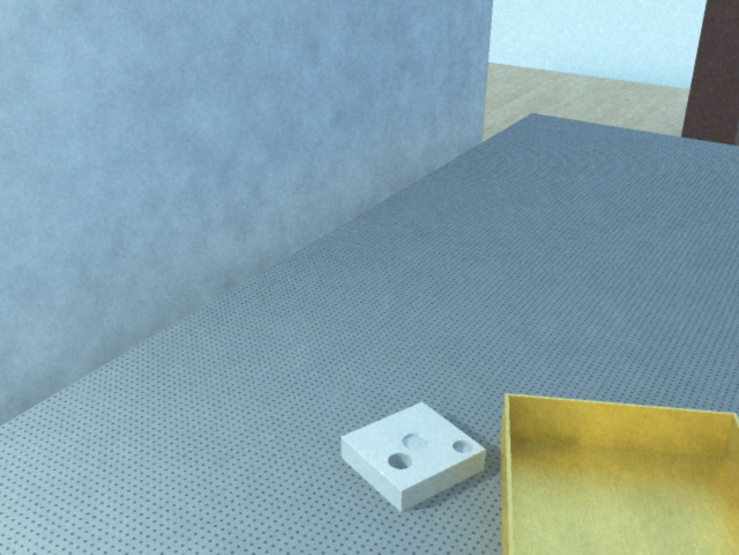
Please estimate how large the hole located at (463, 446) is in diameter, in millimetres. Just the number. 20
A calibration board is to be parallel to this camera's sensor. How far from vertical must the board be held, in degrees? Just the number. 26
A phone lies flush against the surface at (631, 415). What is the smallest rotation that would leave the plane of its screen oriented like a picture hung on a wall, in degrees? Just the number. 0
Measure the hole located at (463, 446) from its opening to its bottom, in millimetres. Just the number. 8
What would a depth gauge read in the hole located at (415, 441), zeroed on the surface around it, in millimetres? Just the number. 4
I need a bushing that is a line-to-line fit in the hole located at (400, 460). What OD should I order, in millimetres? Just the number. 24
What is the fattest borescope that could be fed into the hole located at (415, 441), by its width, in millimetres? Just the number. 26
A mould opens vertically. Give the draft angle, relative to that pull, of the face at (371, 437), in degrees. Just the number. 90
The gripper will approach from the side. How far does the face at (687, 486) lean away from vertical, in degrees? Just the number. 90
